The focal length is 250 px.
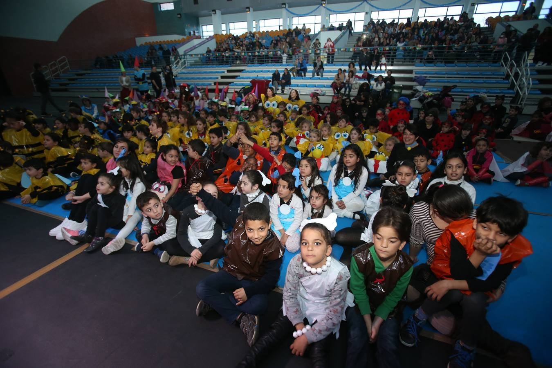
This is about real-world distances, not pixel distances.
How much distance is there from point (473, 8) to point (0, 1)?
25.5 m

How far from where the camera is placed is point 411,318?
1.77 meters

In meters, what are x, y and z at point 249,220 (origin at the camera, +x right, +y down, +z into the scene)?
(-0.19, 0.26, 1.79)

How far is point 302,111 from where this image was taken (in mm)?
6508

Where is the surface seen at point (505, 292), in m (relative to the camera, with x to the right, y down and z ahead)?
(1.96, 0.93, 2.12)

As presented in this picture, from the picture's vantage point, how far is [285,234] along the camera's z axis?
270 centimetres

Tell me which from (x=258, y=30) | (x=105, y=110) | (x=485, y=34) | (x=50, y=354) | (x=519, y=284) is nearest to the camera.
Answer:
(x=50, y=354)

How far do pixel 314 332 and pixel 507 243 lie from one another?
134 cm

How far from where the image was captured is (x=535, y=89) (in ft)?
28.7

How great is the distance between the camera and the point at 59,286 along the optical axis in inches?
90.0

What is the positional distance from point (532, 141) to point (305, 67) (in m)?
9.67

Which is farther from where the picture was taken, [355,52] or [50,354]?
[355,52]

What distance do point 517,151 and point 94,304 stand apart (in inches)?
299

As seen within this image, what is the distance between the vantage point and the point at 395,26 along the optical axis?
14.8 meters

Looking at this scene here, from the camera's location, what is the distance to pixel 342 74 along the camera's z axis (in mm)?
10023

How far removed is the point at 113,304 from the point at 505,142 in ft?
26.9

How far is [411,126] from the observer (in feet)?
12.8

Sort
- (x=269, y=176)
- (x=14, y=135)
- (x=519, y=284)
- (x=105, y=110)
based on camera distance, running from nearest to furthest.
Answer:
(x=519, y=284) → (x=269, y=176) → (x=14, y=135) → (x=105, y=110)

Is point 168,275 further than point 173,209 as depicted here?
No

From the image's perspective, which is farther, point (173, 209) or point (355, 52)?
point (355, 52)

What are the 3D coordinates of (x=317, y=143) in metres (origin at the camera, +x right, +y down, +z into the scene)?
(0.82, -0.79, 4.83)

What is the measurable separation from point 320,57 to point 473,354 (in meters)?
14.5

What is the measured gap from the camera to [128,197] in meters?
3.23
